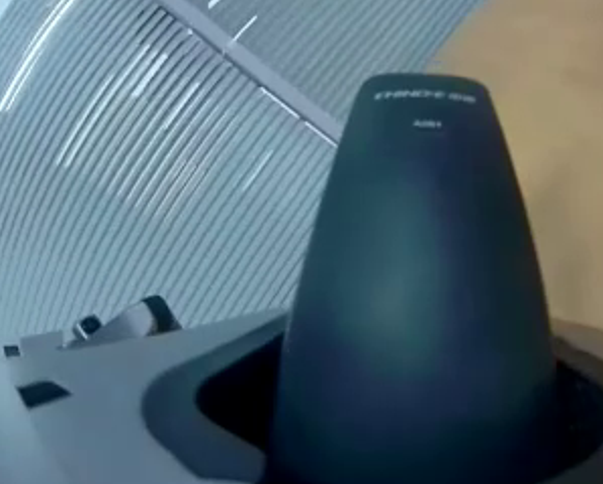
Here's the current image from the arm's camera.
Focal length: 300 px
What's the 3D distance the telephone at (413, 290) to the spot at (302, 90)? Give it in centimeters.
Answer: Roughly 64.2cm.
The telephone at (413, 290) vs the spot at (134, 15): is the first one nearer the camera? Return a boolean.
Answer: True
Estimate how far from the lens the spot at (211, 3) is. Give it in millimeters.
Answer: Roughly 545mm.
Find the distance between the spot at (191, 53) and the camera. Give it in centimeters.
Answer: Roughly 57.5cm.
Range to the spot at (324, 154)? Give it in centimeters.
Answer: Roughly 66.0cm.
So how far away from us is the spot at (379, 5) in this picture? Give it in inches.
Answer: Roughly 22.4in.
